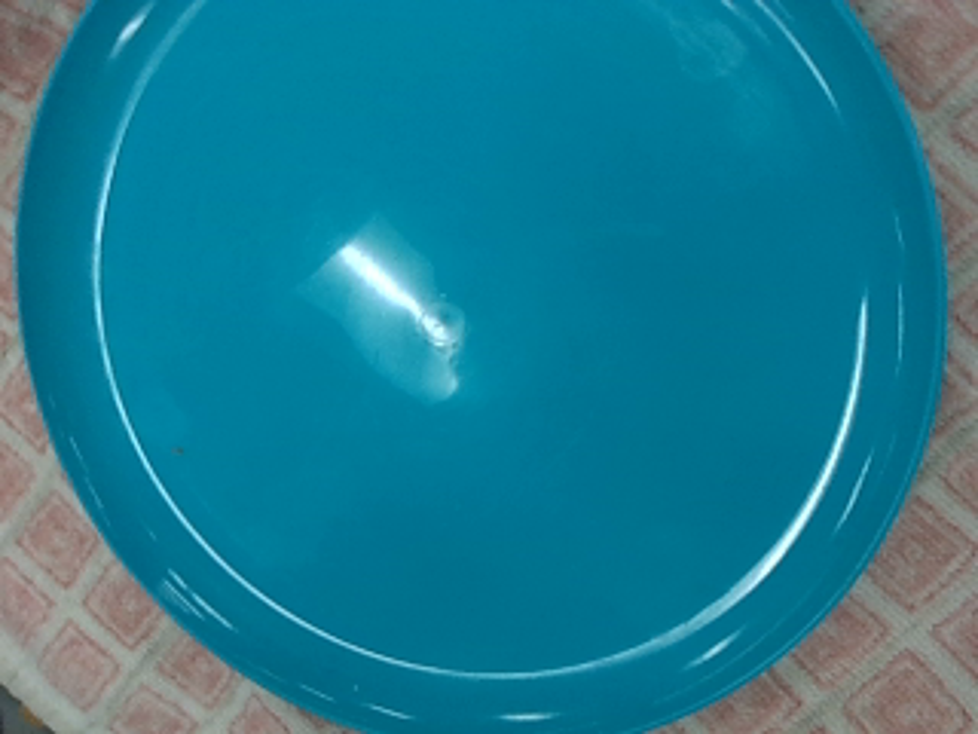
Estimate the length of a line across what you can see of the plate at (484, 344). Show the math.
Real size: about 17.5 cm
Edges: (32, 367), (939, 367)
Size in pixels = 939 - 32 = 907 px
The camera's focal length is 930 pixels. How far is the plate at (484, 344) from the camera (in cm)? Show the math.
Depth = focal length * real size / size in pixels = 930 * 17.5 / 907 = 17.9 cm
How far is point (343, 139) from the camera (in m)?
0.179
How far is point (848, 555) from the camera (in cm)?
16.7
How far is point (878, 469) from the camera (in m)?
0.163
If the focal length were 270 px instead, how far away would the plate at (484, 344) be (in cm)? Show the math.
Depth = focal length * real size / size in pixels = 270 * 17.5 / 907 = 5.2 cm
